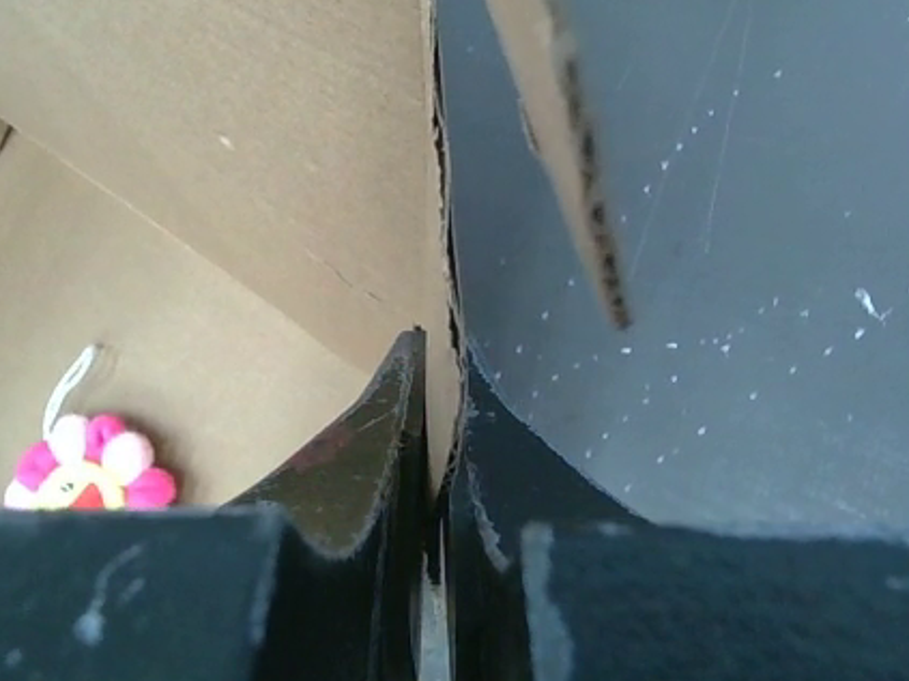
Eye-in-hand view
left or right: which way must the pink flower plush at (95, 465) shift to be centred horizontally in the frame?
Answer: right
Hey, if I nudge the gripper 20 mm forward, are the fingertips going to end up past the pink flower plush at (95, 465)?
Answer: No.
